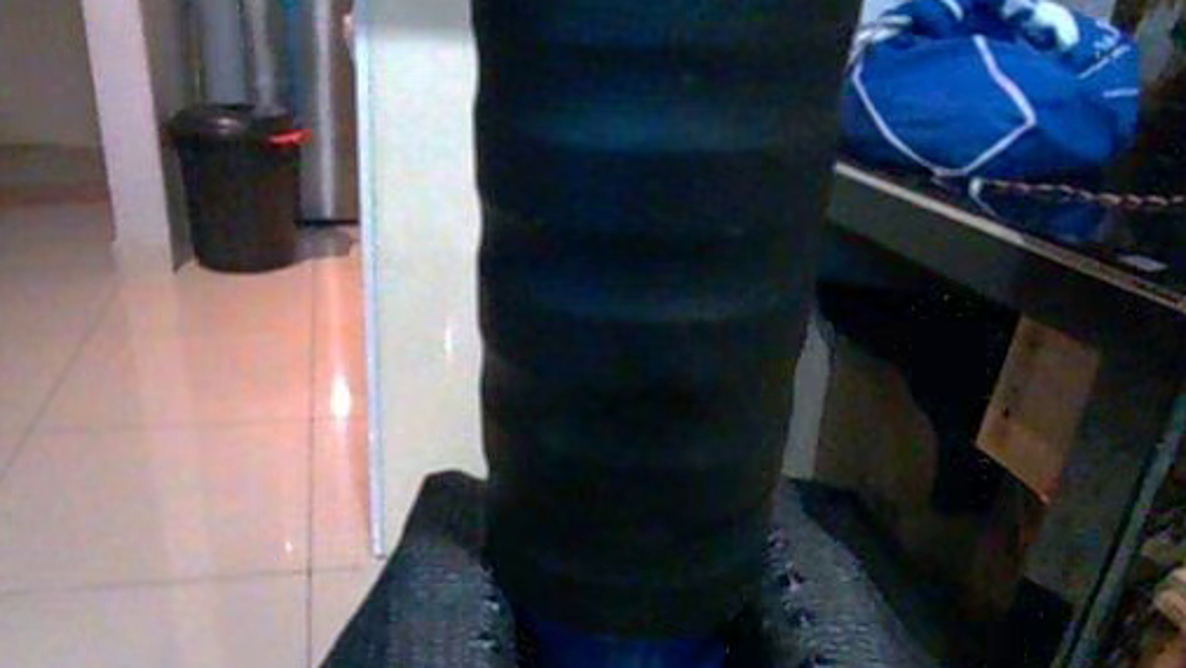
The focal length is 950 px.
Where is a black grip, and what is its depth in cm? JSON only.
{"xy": [664, 12], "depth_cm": 5.6}
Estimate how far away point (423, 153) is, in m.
1.215
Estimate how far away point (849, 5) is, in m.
0.061
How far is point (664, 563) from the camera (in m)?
0.068
